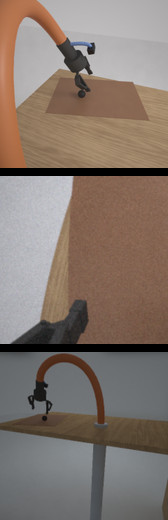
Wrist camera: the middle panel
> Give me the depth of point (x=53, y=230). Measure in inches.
Depth: 58.0 inches.
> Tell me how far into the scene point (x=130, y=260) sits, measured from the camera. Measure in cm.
Maybe 25.1 centimeters.
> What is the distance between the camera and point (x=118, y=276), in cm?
Around 25.5 centimeters.
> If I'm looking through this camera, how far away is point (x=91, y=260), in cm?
It's about 28.0 centimeters away.
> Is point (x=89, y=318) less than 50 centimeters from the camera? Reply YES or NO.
YES
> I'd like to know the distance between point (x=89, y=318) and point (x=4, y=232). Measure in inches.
Looks like 67.5 inches.
